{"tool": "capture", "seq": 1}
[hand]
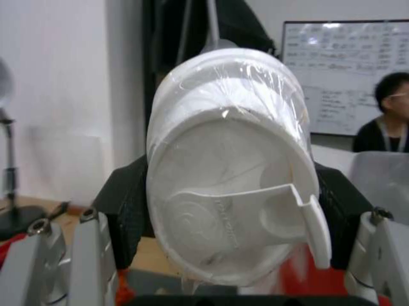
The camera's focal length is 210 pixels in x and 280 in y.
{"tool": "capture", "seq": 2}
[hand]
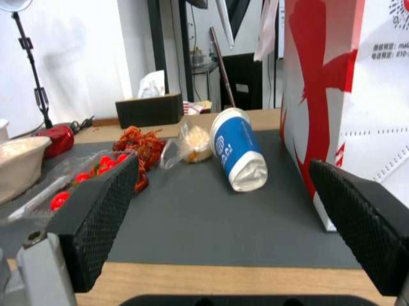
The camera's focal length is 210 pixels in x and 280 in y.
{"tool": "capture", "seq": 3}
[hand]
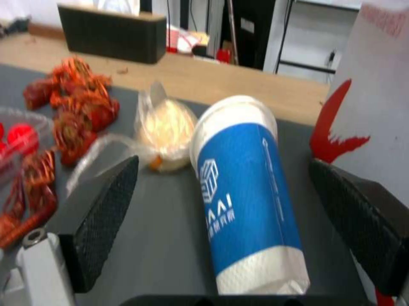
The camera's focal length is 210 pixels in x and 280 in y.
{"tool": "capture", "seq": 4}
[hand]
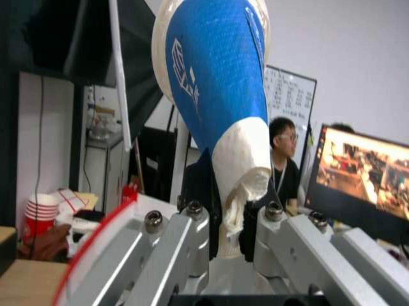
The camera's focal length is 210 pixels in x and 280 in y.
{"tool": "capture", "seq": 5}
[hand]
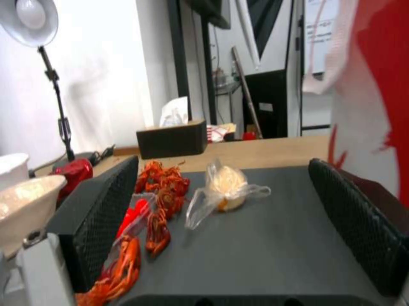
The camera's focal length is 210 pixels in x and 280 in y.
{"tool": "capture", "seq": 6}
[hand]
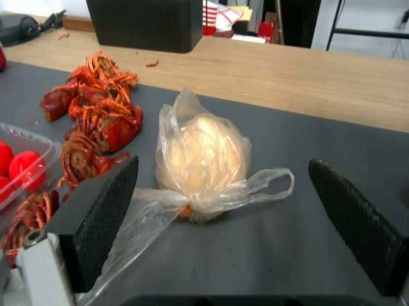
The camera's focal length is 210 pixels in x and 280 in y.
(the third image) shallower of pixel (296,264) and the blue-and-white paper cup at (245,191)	Pixel (296,264)
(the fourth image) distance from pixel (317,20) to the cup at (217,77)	305.6cm
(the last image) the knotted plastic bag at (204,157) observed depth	16.1cm
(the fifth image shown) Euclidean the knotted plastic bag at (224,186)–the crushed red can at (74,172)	42.6cm
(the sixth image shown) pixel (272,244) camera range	16.5cm
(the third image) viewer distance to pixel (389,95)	14.9cm
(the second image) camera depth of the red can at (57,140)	59.7cm
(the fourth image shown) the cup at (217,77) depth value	11.1cm
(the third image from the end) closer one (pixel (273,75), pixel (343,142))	Pixel (343,142)
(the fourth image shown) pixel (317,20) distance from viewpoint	254.3cm
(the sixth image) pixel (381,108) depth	28.8cm
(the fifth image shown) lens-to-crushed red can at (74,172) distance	55.6cm
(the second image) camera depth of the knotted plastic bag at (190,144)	45.0cm
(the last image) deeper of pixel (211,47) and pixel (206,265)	Pixel (211,47)
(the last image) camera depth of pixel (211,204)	15.5cm
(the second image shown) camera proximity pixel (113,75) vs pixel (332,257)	Pixel (332,257)
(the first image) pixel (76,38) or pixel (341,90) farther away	Pixel (341,90)
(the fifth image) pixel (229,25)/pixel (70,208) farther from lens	Pixel (229,25)
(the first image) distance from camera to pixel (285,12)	224.4cm
